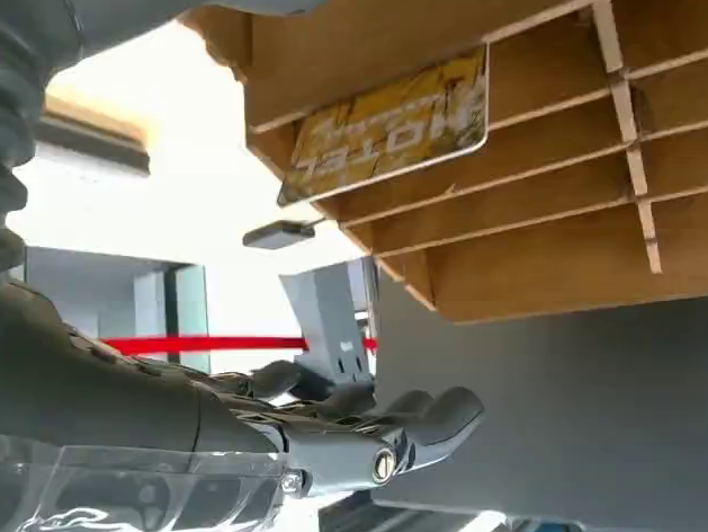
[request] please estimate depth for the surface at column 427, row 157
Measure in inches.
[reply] 4 in.
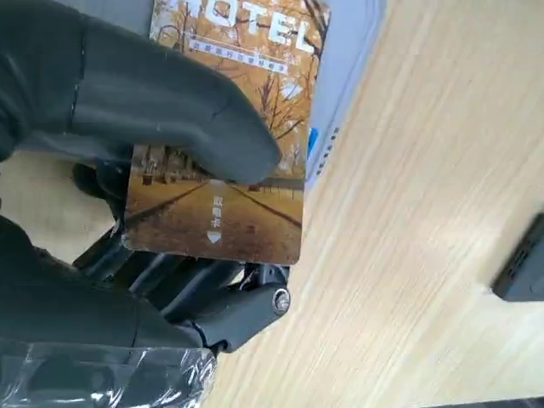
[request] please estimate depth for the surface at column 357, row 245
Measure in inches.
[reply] 8 in.
